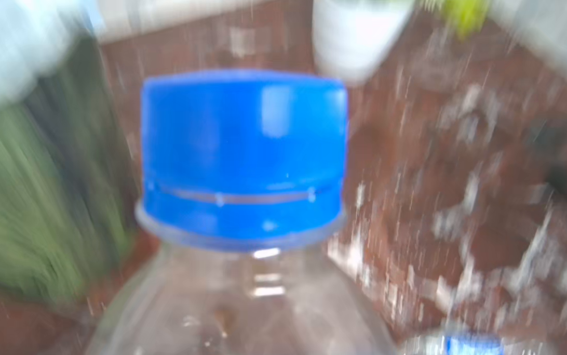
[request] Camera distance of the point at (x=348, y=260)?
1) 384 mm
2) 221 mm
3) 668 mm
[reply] 1
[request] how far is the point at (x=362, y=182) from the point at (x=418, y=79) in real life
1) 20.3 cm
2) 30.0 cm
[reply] 1
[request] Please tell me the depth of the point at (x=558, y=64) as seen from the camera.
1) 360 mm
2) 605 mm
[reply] 2
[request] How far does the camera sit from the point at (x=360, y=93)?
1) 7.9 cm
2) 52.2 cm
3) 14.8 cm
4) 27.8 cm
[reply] 2
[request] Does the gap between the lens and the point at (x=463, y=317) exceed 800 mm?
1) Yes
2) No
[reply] 2
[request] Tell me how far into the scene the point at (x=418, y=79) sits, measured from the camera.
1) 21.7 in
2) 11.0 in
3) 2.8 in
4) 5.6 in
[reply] 1
